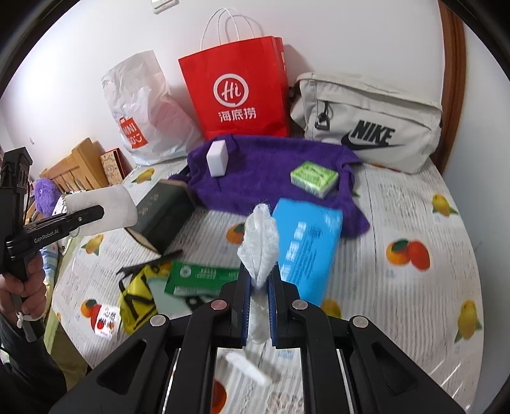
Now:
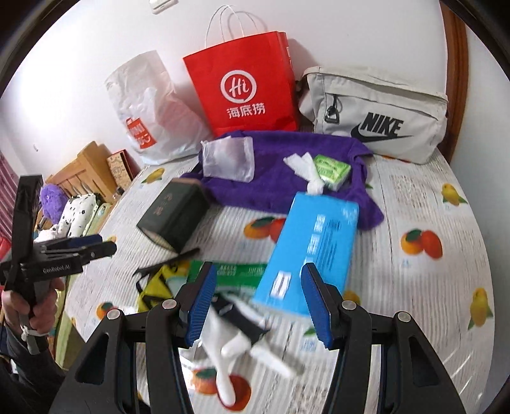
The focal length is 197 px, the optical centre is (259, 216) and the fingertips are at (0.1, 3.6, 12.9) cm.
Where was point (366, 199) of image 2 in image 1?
[352, 207]
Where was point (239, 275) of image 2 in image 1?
[219, 279]
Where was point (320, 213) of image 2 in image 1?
[301, 220]
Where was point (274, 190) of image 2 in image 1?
[260, 196]
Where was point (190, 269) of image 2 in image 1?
[171, 270]
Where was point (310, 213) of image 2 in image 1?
[291, 220]
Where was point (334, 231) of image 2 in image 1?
[315, 238]
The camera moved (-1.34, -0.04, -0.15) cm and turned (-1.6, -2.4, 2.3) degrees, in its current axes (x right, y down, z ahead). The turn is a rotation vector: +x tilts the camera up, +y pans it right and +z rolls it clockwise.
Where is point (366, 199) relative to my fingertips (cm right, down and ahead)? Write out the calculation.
Match in image 1: (352, 207)
Lens distortion: too large to triangulate
Depth ≈ 25.9 cm
Right of the camera ≈ 15.9 cm
Down from the camera ≈ -2.5 cm
From the fingertips = (right, down, depth) − fingertips = (15.9, -2.5, 25.9) − (0.1, 3.6, 12.9) = (15.8, -6.1, 13.0) cm
Is that point where the fingertips would close? no
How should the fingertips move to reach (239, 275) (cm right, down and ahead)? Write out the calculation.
Match in image 1: (219, 279)
Lens distortion: small
Without the rotation = (219, 279) rotated by (1.6, 2.4, -2.3) degrees = (230, 274)
Disparity in x = 230 − 239 = -9 px, too small to triangulate
Depth ≈ 25.6 cm
Right of the camera ≈ -2.6 cm
Down from the camera ≈ 8.0 cm
From the fingertips = (right, down, depth) − fingertips = (-2.6, 8.0, 25.6) − (0.1, 3.6, 12.9) = (-2.7, 4.4, 12.7) cm
Is that point where the fingertips would close? no
